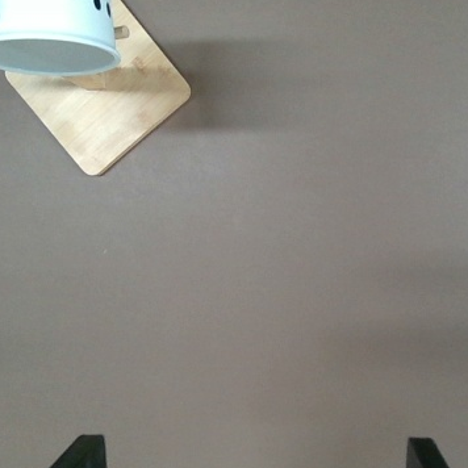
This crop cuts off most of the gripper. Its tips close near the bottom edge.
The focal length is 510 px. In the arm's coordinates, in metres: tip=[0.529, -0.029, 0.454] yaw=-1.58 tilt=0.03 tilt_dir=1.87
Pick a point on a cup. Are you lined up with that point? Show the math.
Cup: at (37, 7)
Where the gripper would land: (289, 287)
Gap right in the picture ≈ -0.142 m
Gap up in the picture ≈ 0.211 m
Picture right, in the arm's axes = (cos(yaw), sin(yaw)) = (cos(-1.58), sin(-1.58)) = (-0.009, -1.000)
Picture up, in the arm's axes = (-sin(yaw), cos(yaw)) = (1.000, -0.009)
Move = gap right × picture right + gap up × picture up = -0.142 × (-0.009, -1.000) + 0.211 × (1.000, -0.009) = (0.212, 0.140) m
New position = tip + move = (0.529, -0.029) + (0.212, 0.140) = (0.741, 0.111) m
Length of the move = √(0.212² + 0.140²) = 0.254 m
Lined up (within 0.02 m)? 0.254 ≥ 0.02, so no
